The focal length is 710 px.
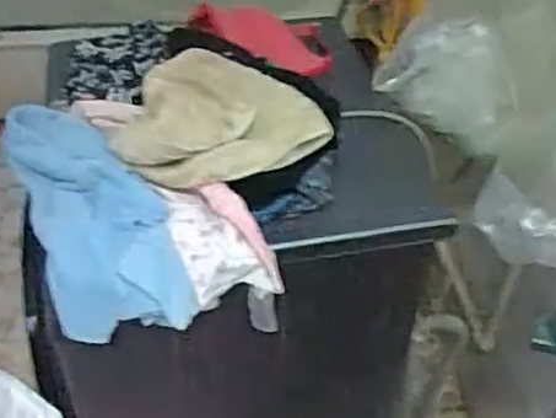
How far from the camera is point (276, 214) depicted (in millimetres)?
953

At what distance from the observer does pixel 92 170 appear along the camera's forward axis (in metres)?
0.943

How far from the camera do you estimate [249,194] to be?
93.1 cm

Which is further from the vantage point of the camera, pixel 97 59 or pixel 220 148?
pixel 97 59

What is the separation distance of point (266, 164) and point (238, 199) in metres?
0.059

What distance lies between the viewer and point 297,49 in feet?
4.022

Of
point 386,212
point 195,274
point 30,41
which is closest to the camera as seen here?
point 195,274

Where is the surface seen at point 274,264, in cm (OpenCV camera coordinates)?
(-0.5, 7.2, 91.7)

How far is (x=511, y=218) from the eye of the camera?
81.4cm

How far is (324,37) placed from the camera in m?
1.324

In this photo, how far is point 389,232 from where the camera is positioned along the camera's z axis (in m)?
0.966

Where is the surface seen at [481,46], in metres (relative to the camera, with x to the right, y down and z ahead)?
(0.329, -0.263, 1.160)

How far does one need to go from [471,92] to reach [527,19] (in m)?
0.140

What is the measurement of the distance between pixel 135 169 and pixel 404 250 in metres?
0.383

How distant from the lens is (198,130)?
947 millimetres

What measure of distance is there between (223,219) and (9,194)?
1.615 m

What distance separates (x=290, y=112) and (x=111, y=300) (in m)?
0.341

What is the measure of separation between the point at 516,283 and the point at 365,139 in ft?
1.717

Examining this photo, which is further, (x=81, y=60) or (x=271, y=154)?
(x=81, y=60)

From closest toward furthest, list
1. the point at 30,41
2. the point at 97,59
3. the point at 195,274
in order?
1. the point at 195,274
2. the point at 97,59
3. the point at 30,41

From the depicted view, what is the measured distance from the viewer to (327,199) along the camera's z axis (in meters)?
0.987

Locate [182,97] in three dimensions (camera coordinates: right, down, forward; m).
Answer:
(-0.136, -0.157, 1.008)

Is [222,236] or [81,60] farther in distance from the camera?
[81,60]
